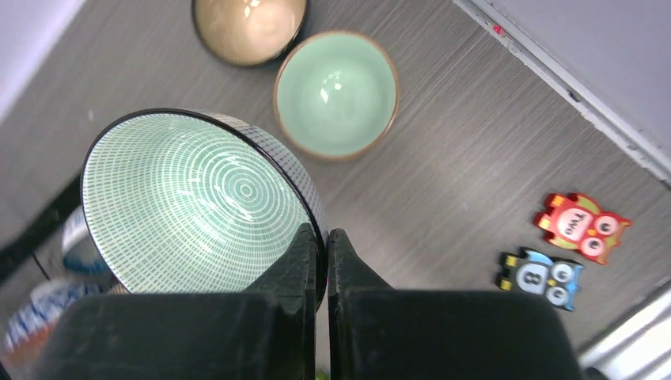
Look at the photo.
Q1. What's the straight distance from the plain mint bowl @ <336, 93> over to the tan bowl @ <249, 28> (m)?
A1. about 0.142 m

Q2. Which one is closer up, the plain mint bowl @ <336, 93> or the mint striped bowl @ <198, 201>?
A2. the mint striped bowl

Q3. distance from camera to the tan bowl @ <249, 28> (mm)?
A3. about 385 mm

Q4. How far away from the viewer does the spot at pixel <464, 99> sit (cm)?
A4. about 35.7 cm

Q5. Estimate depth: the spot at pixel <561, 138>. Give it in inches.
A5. about 13.4 in

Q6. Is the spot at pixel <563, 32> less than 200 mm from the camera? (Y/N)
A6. N

